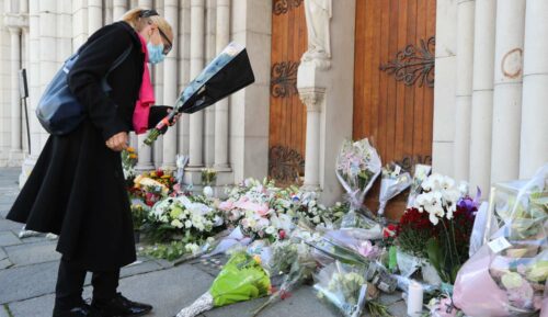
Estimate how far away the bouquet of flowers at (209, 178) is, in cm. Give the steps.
Opposite edges: (208, 168), (208, 185)
Real span ≈ 20.6 cm
Apparent span = 185 - 168 = 17 px
Focal length ≈ 460 px
Depth = focal length · real span / apparent span = 460 · 20.6 / 17 = 557.4 cm
